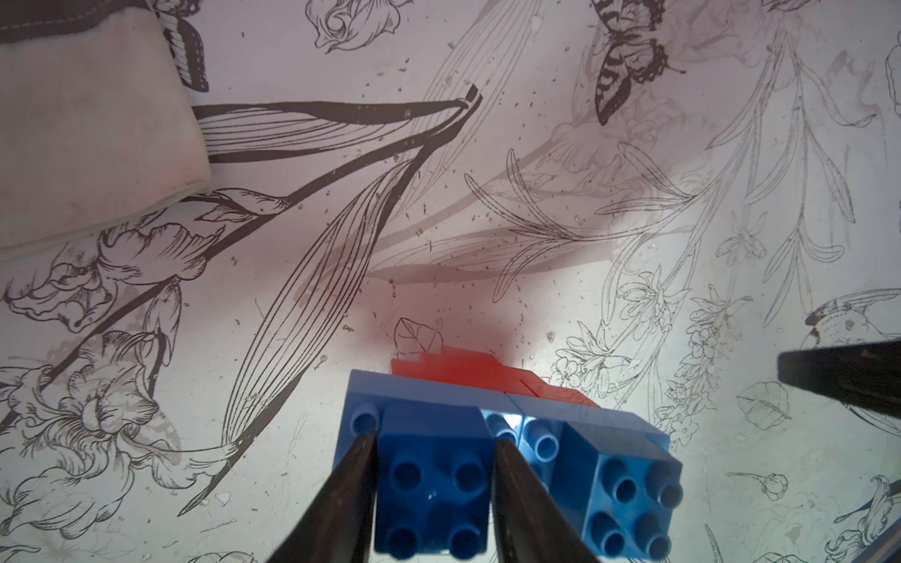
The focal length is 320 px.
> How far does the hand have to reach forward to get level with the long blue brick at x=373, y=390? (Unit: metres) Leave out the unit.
0.018
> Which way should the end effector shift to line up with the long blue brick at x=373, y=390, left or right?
left
